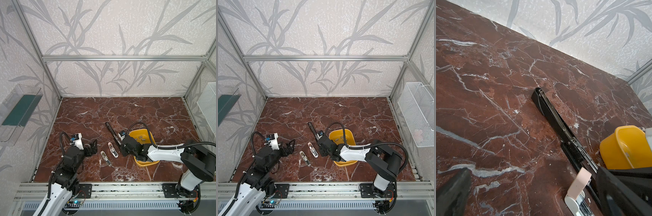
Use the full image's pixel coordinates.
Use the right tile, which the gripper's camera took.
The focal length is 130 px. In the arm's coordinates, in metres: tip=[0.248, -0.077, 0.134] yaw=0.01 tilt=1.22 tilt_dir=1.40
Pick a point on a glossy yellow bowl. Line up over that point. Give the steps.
Glossy yellow bowl: pixel (613, 146)
Where the gripper would land: (492, 198)
Gap right in the image ≈ 0.249 m
Gap up in the image ≈ 0.095 m
Image right, in the arm's axes = (cos(yaw), sin(yaw)) = (cos(0.01), sin(0.01)) = (1.000, 0.010)
Image up, in the arm's axes = (-sin(yaw), cos(yaw)) = (-0.010, 1.000)
Move = gap right × image right + gap up × image up = 0.249 × (1.000, 0.010) + 0.095 × (-0.010, 1.000) = (0.248, 0.097) m
Target = tip + move = (0.248, -0.077) + (0.248, 0.097) = (0.496, 0.020) m
Length of the move = √(0.248² + 0.097²) = 0.266 m
Lined up before the move (within 0.02 m)? 0.266 ≥ 0.02, so no
